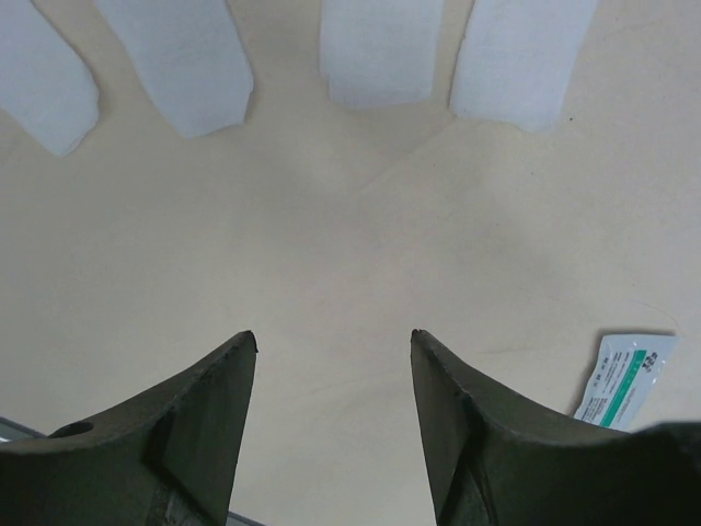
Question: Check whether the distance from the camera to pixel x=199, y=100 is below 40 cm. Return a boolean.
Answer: True

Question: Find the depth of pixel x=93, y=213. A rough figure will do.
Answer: About 22 cm

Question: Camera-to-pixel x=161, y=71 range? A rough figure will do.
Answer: About 19 cm

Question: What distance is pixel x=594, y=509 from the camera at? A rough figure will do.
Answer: About 5 cm

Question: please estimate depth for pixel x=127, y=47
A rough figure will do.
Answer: About 18 cm

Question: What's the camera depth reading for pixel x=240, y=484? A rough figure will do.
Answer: About 34 cm

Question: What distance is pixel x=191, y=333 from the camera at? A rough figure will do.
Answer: About 26 cm

